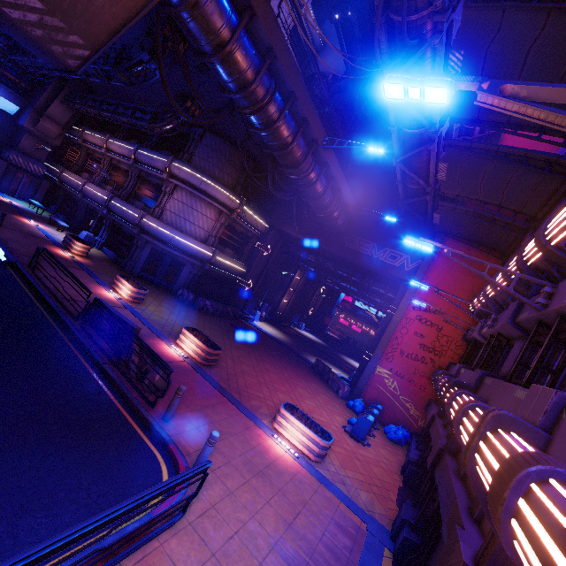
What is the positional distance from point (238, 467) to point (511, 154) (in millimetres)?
13322

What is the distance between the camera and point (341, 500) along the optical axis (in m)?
8.58

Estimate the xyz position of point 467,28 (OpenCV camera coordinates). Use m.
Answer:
(4.51, -6.22, 6.92)

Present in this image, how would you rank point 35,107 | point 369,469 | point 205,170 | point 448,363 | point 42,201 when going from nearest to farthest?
point 369,469 → point 448,363 → point 205,170 → point 35,107 → point 42,201

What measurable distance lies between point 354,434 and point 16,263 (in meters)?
17.7

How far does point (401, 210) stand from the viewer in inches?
872

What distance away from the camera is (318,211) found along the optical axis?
19.5 meters

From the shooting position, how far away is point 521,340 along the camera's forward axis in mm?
7996

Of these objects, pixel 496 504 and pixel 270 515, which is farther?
pixel 270 515

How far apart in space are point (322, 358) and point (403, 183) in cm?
1757

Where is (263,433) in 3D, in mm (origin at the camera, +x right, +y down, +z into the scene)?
(-667, 5291, 9930)

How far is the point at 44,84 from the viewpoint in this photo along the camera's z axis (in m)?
26.0

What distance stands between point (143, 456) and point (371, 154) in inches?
1026

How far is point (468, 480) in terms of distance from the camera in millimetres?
6078

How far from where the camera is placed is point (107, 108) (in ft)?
74.2

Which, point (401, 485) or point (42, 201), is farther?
point (42, 201)

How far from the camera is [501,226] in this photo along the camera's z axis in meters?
14.2

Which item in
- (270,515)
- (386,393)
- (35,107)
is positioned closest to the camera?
(270,515)

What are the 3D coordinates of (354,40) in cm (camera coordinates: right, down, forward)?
(476, -1623, 1892)

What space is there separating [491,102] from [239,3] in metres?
10.4

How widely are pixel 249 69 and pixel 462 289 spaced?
53.3 feet

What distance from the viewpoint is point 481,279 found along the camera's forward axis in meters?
17.0

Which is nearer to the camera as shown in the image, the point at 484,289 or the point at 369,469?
the point at 369,469
